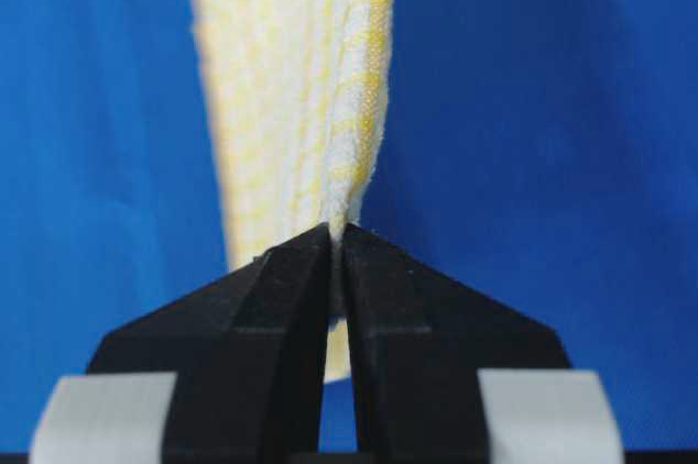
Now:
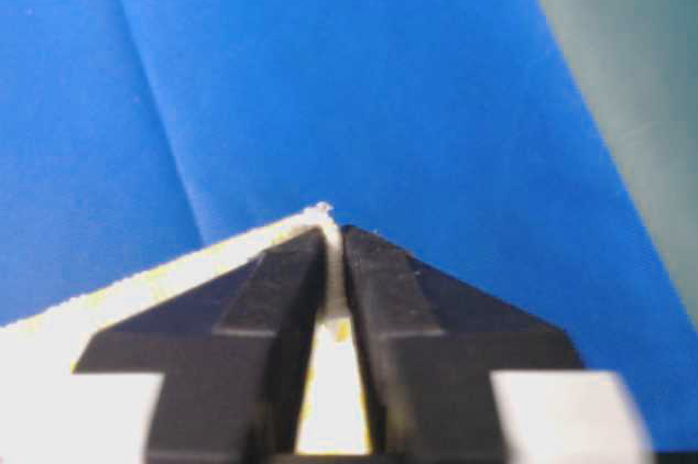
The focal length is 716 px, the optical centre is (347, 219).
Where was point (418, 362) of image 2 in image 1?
on the gripper
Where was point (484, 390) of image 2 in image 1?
on the gripper
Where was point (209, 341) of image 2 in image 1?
on the gripper
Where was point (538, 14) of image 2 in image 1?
out of view
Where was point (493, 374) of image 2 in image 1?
on the gripper
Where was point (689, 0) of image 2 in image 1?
out of view
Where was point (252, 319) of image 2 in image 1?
on the gripper
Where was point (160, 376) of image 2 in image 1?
on the gripper
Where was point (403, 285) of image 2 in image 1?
on the gripper
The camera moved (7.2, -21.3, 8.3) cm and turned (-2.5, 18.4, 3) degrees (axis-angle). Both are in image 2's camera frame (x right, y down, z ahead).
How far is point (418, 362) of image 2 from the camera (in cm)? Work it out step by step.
In image 1: it moves with the camera, so can't triangulate
Depth by eye ≈ 8.1 cm
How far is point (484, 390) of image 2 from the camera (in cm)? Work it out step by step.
In image 1: it moves with the camera, so can't triangulate
Depth by eye ≈ 7.9 cm
